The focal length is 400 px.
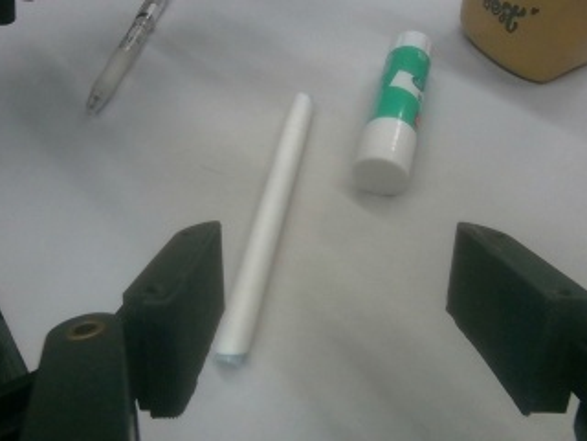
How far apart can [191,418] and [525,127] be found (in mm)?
207

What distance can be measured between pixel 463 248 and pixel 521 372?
28 mm

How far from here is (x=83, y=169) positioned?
8.62 inches

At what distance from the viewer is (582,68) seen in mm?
224

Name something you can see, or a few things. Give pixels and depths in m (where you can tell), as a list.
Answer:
- clear ballpoint pen (121,57)
- long white plastic stick (270,228): 0.181 m

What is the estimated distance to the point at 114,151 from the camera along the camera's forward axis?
0.224 meters

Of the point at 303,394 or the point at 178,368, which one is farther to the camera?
the point at 303,394

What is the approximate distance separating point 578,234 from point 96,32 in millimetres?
328

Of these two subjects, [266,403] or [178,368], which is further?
[266,403]

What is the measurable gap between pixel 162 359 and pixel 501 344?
64mm

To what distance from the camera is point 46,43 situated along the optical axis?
0.291 m

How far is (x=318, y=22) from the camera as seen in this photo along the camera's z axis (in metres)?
0.272

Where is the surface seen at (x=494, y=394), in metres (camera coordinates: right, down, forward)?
(0.071, 0.061, 0.139)

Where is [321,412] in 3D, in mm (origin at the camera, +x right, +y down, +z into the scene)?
(10, 68, 141)

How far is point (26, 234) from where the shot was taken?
0.654ft

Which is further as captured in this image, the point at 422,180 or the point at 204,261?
the point at 422,180

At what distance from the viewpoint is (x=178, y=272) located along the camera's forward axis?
7.4cm

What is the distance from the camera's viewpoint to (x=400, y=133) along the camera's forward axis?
0.583ft
